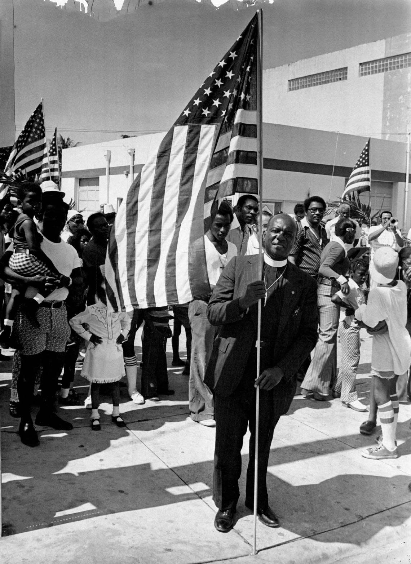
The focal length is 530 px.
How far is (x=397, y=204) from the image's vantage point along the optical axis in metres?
26.3

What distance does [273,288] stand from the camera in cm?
331

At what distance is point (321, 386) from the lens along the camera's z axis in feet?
19.5

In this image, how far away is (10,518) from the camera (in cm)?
321

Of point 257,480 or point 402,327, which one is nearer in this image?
point 257,480

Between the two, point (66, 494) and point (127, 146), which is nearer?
point (66, 494)

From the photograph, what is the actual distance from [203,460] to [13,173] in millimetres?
4347

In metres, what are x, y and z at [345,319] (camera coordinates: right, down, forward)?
(1.56, 0.42, 5.88)

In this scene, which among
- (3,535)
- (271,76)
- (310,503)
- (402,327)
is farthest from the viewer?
(271,76)

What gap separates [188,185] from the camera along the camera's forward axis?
3.62 metres

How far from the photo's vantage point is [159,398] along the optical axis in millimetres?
5773

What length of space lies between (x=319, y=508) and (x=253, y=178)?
226 centimetres

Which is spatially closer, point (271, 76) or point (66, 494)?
point (66, 494)

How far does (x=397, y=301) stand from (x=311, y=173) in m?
19.8

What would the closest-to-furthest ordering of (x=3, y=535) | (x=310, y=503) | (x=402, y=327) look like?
1. (x=3, y=535)
2. (x=310, y=503)
3. (x=402, y=327)

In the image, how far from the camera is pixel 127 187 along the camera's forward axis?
23.5 meters

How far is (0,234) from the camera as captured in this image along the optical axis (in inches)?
185

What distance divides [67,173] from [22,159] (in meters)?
21.6

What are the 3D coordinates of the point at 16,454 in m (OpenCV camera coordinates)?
(-1.48, 1.36, 4.15)

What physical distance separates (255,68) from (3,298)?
12.7 ft

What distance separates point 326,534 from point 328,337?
2.87 metres

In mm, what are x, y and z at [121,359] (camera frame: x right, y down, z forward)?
(-785, 719, 4922)

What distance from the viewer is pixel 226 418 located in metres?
3.31
